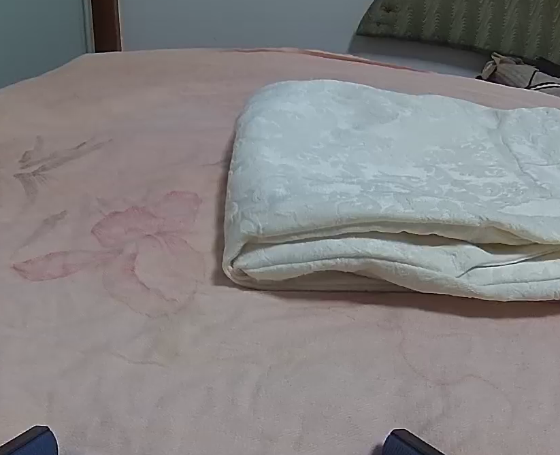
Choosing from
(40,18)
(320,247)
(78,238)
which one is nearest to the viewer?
(320,247)

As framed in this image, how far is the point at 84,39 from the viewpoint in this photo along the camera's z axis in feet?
4.959

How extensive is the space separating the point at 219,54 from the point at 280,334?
0.636 metres

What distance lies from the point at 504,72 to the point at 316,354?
1.416 meters

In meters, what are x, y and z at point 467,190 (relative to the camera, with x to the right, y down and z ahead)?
(0.116, -0.026, 0.304)

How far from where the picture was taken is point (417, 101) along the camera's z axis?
426 millimetres

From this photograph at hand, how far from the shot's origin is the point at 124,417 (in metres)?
0.174

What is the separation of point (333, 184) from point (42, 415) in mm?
185

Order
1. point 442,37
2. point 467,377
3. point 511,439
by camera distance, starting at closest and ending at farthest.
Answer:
1. point 511,439
2. point 467,377
3. point 442,37

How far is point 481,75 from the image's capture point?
1.413 meters

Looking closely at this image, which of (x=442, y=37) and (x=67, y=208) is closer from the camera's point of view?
(x=67, y=208)

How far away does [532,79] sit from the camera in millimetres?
1237

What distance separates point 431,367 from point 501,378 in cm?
3.2

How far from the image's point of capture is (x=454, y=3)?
4.784 feet

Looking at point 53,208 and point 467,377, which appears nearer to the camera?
point 467,377

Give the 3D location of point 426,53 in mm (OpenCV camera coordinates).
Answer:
(485, -585, 1580)

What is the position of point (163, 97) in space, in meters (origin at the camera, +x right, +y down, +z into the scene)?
(-0.125, -0.147, 0.547)

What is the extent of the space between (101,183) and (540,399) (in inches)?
12.20

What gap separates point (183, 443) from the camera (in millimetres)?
165

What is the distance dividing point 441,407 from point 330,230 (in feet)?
0.328

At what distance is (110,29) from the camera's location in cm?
162.1

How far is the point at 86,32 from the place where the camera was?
4.950ft
